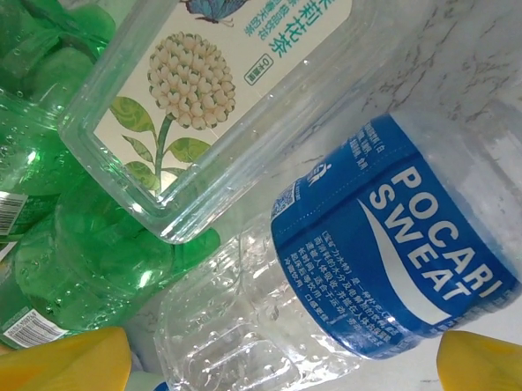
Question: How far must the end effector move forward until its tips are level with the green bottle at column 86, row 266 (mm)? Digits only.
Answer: 40

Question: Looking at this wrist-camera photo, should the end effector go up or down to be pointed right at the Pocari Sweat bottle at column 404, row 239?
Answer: up

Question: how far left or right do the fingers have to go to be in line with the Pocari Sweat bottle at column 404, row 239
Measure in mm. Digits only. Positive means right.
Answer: 27

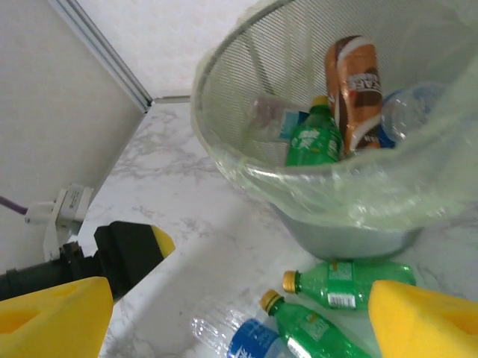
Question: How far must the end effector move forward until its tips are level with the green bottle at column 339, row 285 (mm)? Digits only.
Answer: 204

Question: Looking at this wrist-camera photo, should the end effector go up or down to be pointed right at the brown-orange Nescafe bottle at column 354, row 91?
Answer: up

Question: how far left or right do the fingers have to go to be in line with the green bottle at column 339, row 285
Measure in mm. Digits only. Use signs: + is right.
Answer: 120

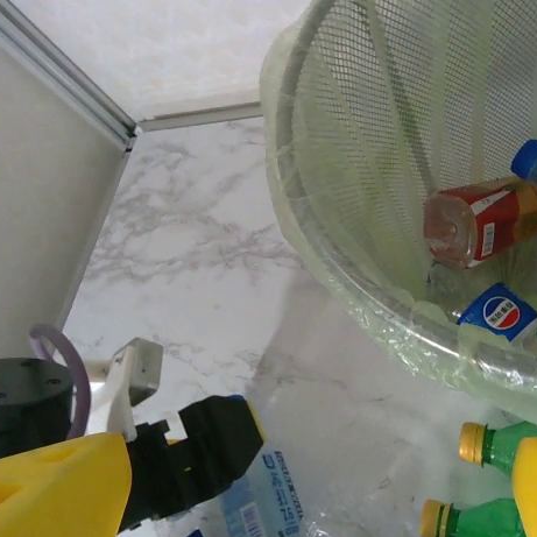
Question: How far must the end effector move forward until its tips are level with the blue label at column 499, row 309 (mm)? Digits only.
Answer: 247

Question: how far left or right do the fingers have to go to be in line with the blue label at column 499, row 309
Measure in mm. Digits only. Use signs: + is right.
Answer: 137

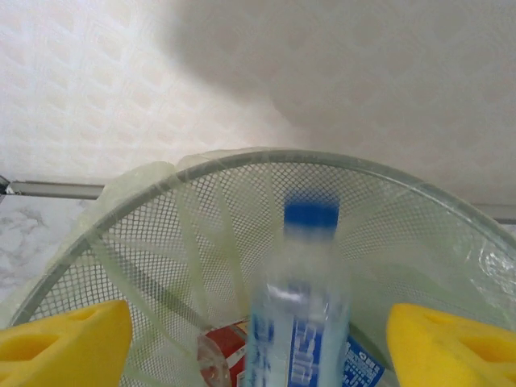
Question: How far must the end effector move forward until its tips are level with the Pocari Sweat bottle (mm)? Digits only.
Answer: 75

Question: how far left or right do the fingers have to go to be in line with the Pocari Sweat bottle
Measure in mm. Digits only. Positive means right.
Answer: 24

